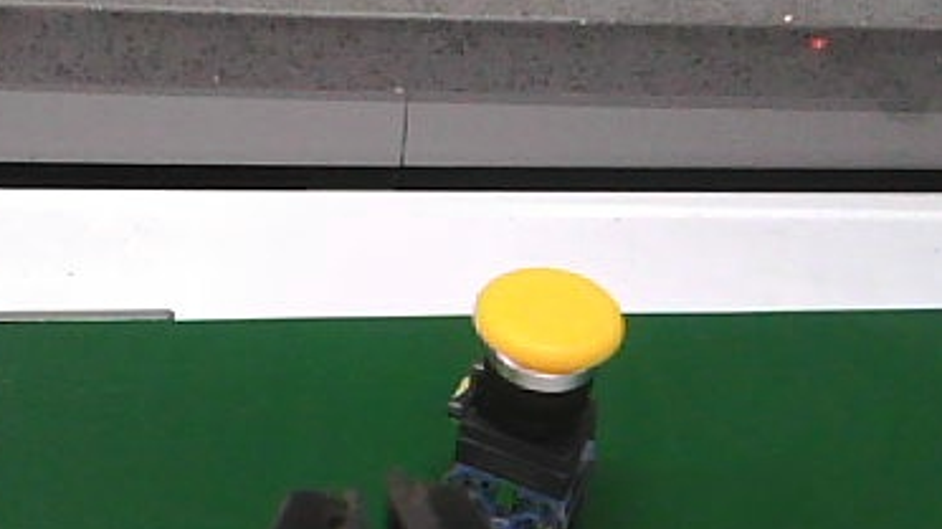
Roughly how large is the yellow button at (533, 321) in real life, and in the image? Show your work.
True span: about 3.8 cm
Opposite edges: (474, 321), (624, 321)
Apparent span = 624 - 474 = 150 px
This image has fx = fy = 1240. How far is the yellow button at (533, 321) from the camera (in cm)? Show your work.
Distance from the camera = focal length * true span / apparent span = 1240 * 3.8 / 150 = 31.4 cm
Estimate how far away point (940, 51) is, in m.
0.580
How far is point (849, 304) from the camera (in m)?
0.568
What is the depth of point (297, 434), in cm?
38.3
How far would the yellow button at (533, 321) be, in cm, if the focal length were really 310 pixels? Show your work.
Distance from the camera = focal length * true span / apparent span = 310 * 3.8 / 150 = 7.9 cm
